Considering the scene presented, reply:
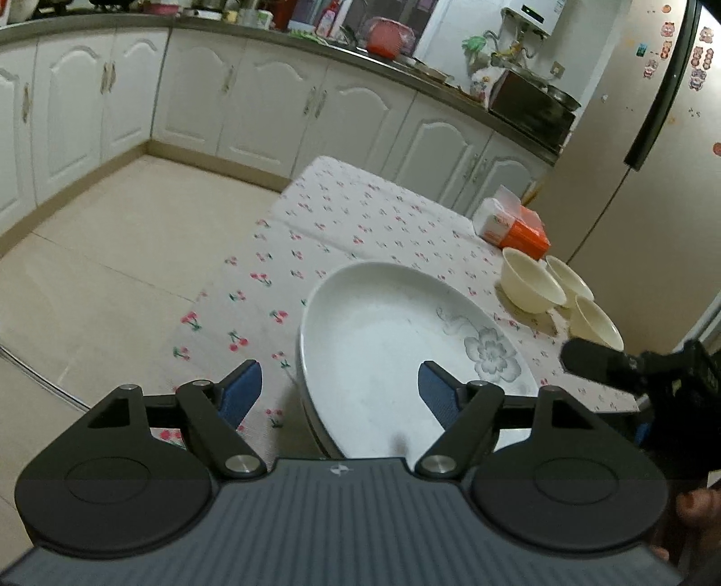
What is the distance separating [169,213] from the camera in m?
1.103

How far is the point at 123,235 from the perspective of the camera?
933 mm

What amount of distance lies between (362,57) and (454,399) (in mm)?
1326

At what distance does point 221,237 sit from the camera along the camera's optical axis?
1.106 m

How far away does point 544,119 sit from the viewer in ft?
4.059

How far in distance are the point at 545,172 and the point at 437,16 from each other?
994mm

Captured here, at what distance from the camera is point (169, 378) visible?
0.490ft

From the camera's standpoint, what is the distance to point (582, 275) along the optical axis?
0.716 metres

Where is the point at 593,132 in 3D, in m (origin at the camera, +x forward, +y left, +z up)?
(0.751, -0.780, 0.486)

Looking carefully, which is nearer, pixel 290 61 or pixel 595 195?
pixel 595 195

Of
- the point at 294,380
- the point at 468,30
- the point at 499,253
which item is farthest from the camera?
the point at 468,30

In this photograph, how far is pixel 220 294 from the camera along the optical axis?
207 mm

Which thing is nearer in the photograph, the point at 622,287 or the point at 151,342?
the point at 622,287

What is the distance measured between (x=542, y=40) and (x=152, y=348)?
2.183 m

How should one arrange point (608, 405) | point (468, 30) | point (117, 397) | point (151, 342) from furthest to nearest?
point (468, 30) > point (151, 342) > point (608, 405) > point (117, 397)

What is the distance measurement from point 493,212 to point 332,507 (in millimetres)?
483

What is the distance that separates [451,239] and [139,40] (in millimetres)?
1335

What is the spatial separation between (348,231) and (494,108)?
1.340 m

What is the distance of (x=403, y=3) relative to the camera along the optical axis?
4.244 ft

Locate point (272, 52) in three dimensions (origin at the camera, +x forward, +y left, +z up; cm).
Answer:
(106.2, 28.8, 92.5)

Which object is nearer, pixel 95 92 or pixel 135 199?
pixel 95 92

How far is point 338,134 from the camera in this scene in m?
1.266

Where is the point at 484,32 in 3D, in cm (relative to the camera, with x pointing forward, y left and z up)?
(125.7, -72.5, 132.6)
